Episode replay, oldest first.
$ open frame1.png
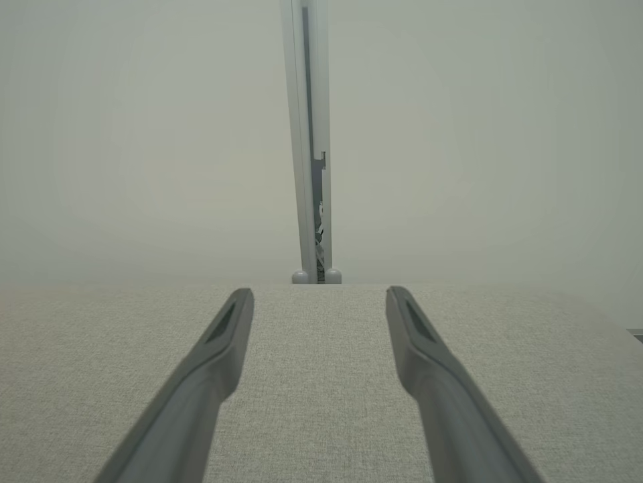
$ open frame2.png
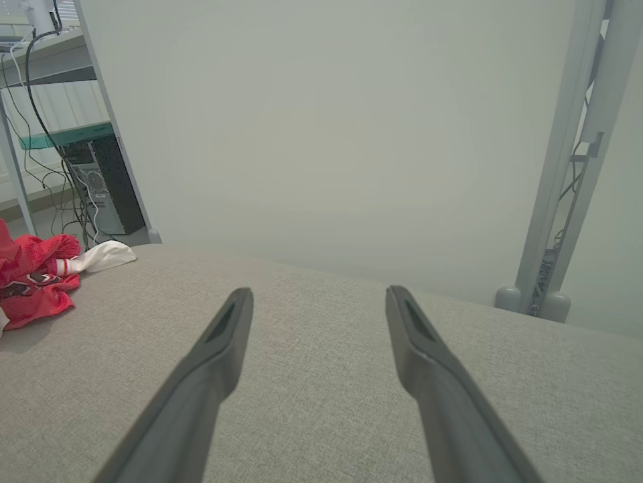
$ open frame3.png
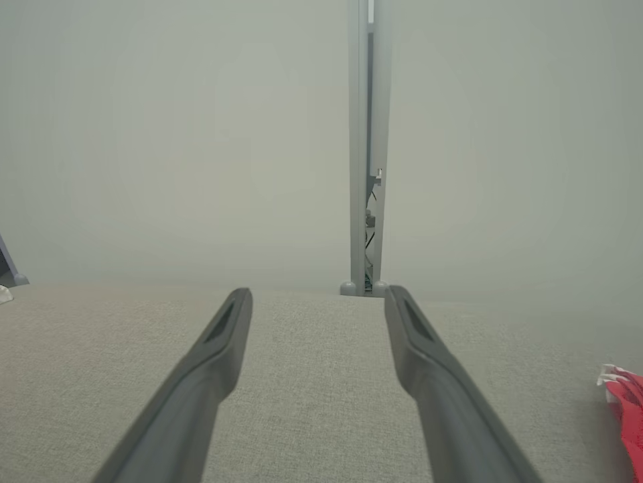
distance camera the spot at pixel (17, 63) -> 70.4 cm.
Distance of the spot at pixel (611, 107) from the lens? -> 58.2 cm.
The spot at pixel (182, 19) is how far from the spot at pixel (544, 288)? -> 91.6 cm.
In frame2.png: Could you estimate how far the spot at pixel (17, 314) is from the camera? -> 36.1 cm.
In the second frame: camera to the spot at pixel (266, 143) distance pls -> 70.9 cm.
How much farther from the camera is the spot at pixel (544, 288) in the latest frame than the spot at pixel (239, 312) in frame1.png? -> 62.7 cm.
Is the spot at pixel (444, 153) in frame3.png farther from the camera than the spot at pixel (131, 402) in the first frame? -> Yes.
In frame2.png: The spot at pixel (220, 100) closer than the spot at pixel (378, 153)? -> No.
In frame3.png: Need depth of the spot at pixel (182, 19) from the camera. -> 64.2 cm.
